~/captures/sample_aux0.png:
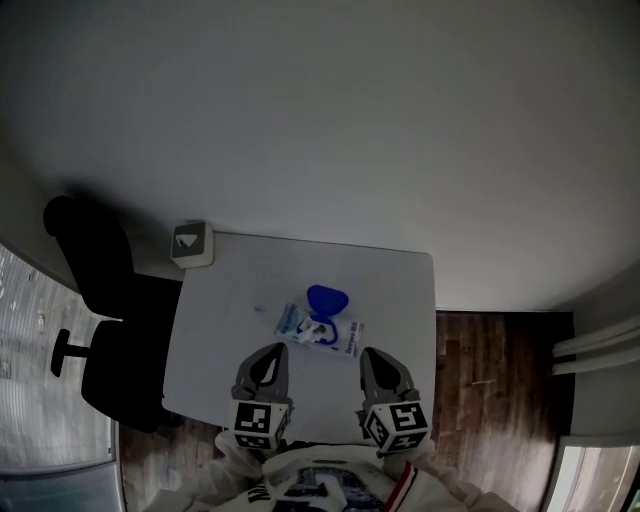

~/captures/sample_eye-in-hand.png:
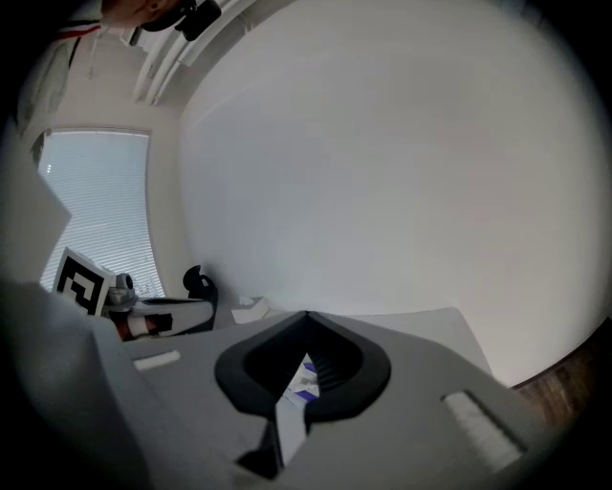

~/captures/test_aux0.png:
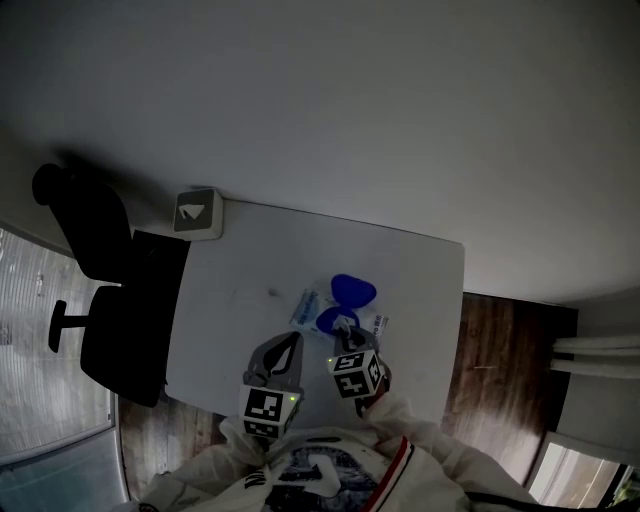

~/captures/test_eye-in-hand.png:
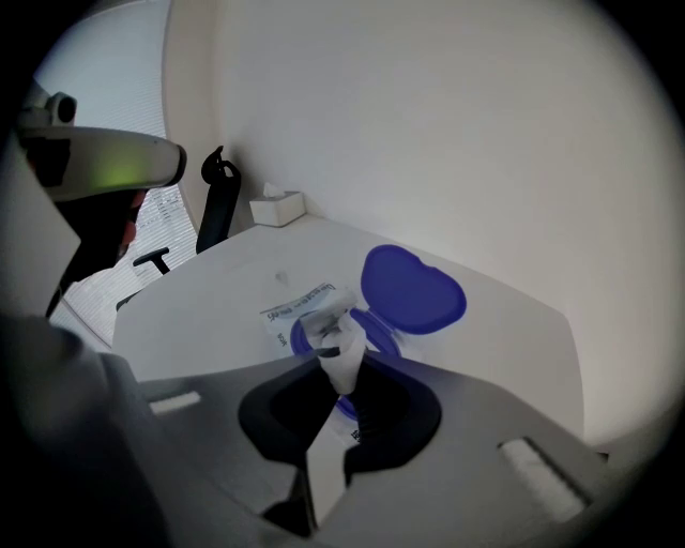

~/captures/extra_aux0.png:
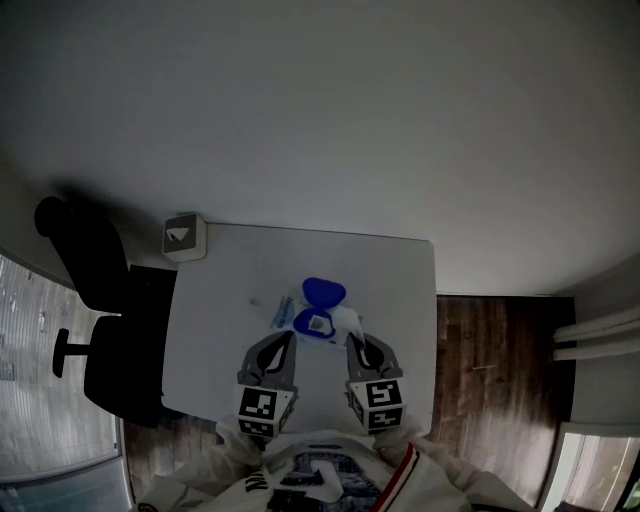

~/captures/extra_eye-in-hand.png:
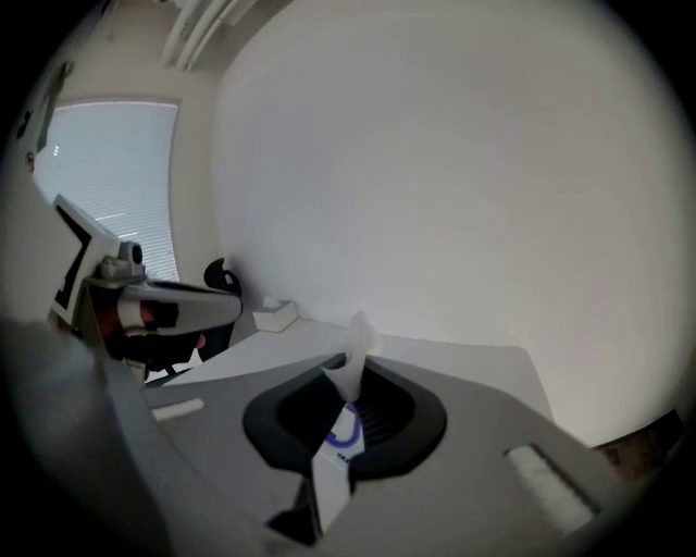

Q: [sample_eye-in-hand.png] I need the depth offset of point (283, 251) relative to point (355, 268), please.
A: Roughly 11.2 centimeters
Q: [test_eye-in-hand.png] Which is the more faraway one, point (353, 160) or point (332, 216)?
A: Point (332, 216)
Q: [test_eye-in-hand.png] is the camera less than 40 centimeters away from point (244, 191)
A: No
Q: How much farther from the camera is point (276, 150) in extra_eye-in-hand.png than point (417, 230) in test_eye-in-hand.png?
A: 16.4 centimeters
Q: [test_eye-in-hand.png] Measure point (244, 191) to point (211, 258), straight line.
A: Roughly 52.3 centimeters
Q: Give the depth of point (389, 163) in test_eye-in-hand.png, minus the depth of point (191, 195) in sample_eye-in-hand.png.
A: -55.0 centimeters
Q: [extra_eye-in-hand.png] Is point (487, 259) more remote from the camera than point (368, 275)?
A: No
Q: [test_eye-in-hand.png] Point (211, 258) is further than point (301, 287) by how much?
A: Roughly 5.9 centimeters
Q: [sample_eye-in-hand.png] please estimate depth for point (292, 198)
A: Roughly 46.5 centimeters
